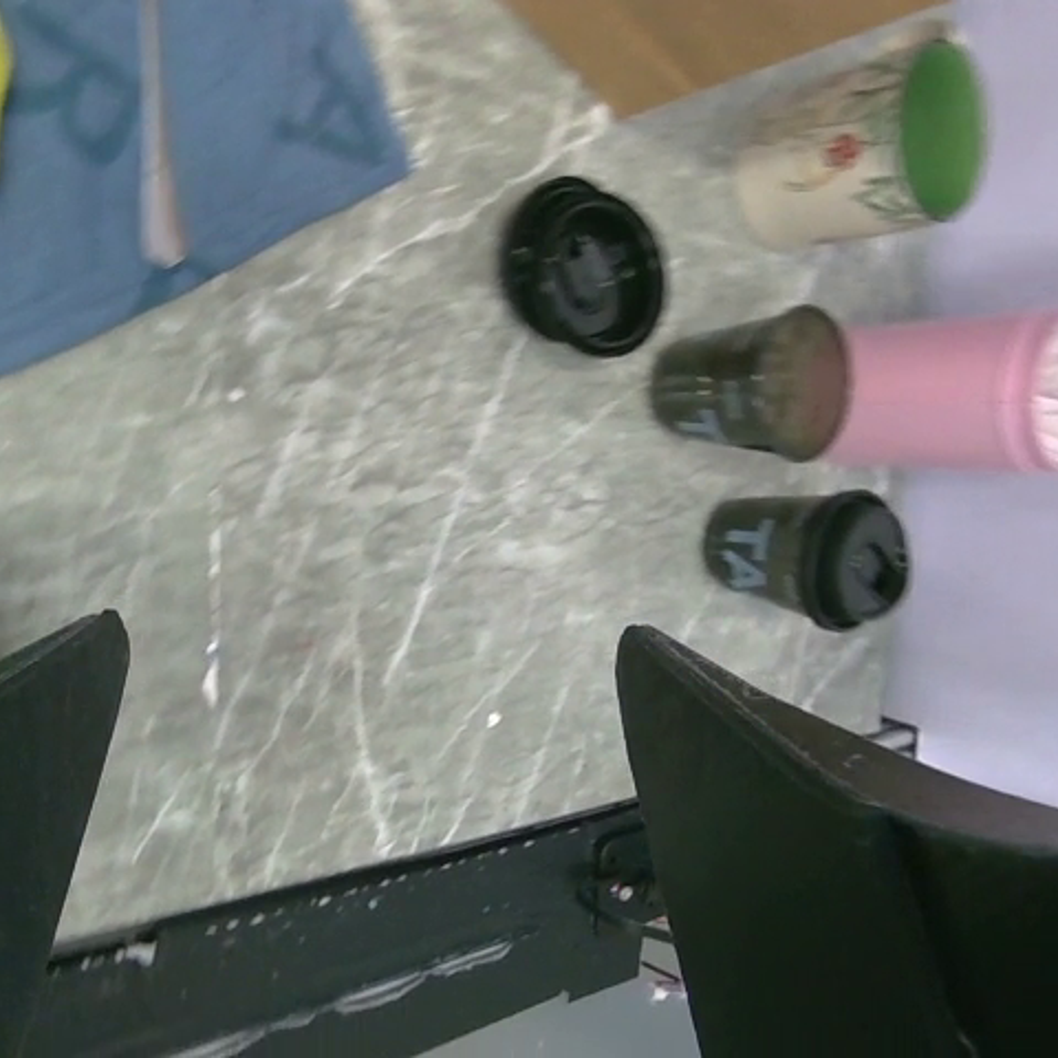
Q: Would cropping away the right half of the photo leave the black lid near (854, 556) in it?
A: no
Q: If y increases upward from the bottom of the image, is the y of the short dark cup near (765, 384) minus the y of the black lid negative or positive?
A: positive
Q: If you swept your eyes up from the bottom edge of the picture, which of the short dark cup or the black lid would you come to first?
A: the black lid
